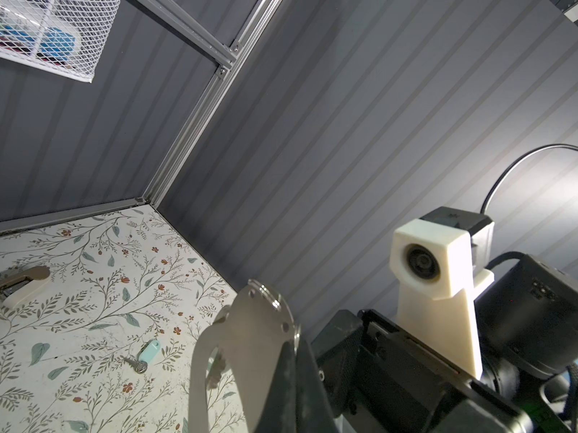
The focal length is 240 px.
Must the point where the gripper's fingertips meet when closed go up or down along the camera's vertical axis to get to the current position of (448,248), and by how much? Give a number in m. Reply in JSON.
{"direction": "up", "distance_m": 0.038}

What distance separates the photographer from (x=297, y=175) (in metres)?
0.66

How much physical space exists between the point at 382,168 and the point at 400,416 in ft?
1.76

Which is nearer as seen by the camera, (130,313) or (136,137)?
(130,313)

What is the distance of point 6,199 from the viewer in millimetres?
450

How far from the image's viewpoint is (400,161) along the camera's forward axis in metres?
0.58

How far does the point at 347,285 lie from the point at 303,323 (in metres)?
0.18

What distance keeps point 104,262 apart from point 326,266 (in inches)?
20.71

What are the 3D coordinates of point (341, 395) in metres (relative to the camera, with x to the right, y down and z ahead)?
(0.035, 0.112, 0.162)

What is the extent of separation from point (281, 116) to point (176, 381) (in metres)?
0.60

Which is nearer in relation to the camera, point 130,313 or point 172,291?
point 130,313

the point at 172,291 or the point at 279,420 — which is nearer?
the point at 279,420

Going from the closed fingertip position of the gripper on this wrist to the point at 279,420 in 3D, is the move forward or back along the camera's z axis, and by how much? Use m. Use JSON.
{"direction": "back", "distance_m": 0.034}

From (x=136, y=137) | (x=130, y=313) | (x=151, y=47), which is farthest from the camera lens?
(x=136, y=137)

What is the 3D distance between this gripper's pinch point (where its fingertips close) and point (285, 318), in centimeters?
1.4

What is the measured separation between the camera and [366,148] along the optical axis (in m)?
0.60

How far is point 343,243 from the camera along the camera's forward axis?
0.66 metres

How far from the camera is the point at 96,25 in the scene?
0.865 ft

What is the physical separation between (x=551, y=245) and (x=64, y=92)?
1.00m

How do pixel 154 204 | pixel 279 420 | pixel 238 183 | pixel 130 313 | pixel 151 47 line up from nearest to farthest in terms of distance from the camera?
pixel 279 420 < pixel 151 47 < pixel 130 313 < pixel 238 183 < pixel 154 204

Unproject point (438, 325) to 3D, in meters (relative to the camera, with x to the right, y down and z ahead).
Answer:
(0.085, 0.058, 0.136)

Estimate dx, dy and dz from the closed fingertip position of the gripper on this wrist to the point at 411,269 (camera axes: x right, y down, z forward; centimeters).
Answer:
(6.5, -2.4, 3.7)

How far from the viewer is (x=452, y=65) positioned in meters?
0.52

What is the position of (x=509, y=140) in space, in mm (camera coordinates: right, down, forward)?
(483, -155, 520)

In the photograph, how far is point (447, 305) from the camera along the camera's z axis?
0.13 m

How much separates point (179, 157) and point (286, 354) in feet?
2.47

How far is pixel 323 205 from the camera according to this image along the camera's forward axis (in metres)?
0.66
